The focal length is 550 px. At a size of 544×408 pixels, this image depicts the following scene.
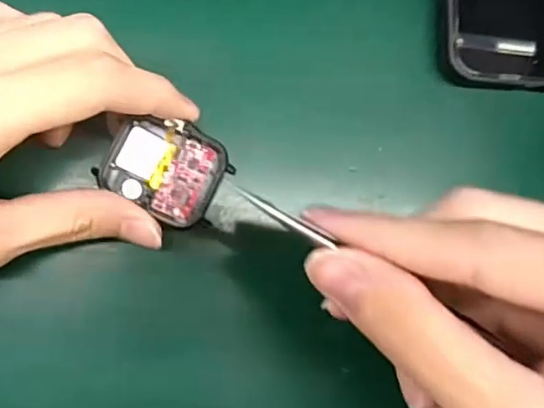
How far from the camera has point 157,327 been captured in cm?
25.7

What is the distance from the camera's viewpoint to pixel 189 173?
20.7 centimetres

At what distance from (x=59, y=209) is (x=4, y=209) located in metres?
0.019

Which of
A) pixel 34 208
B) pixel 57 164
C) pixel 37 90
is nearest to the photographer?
pixel 37 90

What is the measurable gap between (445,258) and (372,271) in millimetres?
19

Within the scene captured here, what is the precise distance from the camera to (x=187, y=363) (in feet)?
0.850

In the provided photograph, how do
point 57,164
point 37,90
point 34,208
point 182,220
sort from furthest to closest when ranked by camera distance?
point 57,164, point 182,220, point 34,208, point 37,90

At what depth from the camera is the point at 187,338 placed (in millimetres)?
260

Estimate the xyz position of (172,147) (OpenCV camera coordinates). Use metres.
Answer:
(-0.039, -0.021, 0.207)

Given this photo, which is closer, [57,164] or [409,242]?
[409,242]

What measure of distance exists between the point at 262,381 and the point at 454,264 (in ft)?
0.426

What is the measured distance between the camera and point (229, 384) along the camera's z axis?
10.25 inches

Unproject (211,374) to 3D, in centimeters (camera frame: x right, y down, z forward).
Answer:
(-3.0, 7.9, 26.0)

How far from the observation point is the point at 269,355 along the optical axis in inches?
10.29

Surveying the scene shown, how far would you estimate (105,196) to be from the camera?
0.627ft

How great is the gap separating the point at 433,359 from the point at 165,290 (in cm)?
13.4

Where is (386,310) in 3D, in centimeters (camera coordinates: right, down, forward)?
(3.0, 2.9, 16.4)

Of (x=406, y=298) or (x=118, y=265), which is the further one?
(x=118, y=265)

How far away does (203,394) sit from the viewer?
0.850 feet

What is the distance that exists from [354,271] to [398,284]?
0.040 feet

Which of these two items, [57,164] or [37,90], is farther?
[57,164]

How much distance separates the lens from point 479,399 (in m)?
0.157

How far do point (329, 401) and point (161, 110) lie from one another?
14.9 cm
